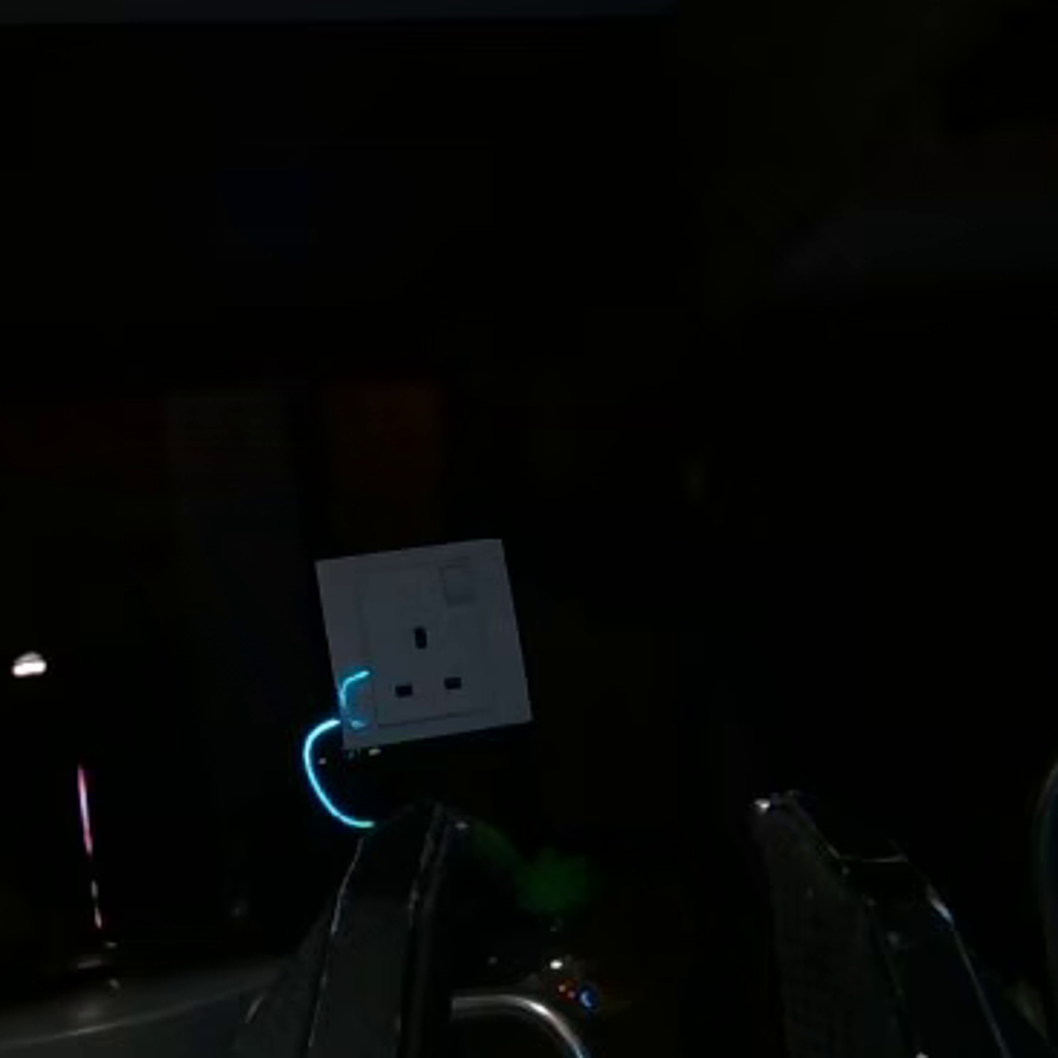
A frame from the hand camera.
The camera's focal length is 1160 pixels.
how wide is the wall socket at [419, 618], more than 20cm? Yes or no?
no
